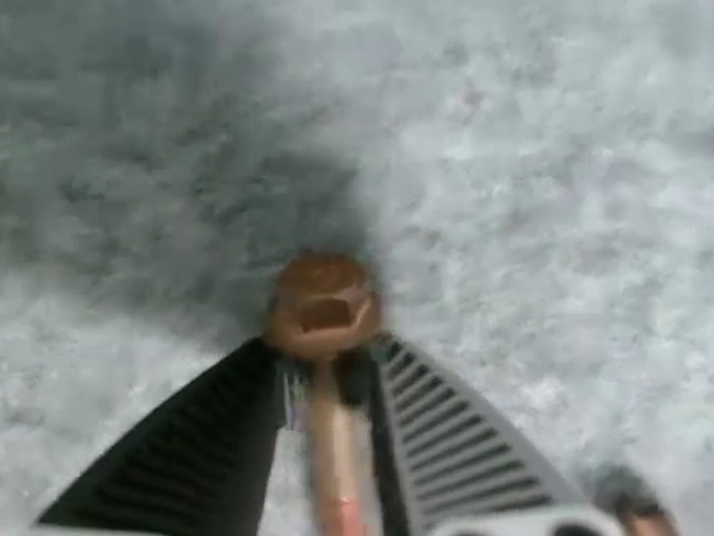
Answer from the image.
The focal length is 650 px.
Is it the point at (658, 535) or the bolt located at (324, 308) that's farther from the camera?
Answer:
the point at (658, 535)
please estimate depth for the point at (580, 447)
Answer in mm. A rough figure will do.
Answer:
roughly 124 mm
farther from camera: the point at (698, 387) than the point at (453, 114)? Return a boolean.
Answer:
true
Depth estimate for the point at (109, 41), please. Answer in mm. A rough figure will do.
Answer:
roughly 92 mm
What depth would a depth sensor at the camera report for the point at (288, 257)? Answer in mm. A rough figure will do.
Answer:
roughly 107 mm
